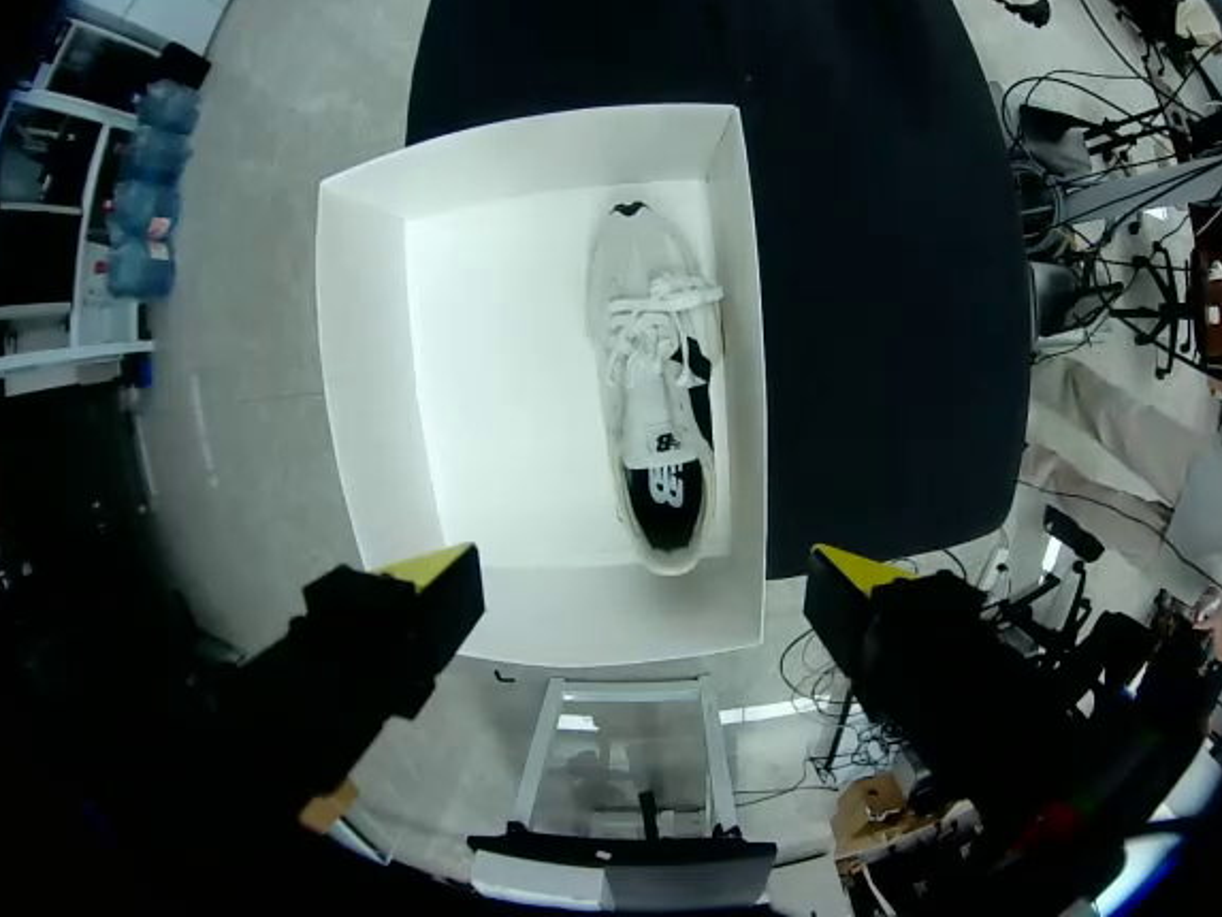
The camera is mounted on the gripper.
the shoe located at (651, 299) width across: 0.082 m
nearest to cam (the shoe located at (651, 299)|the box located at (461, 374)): the shoe
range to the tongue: 0.310 m
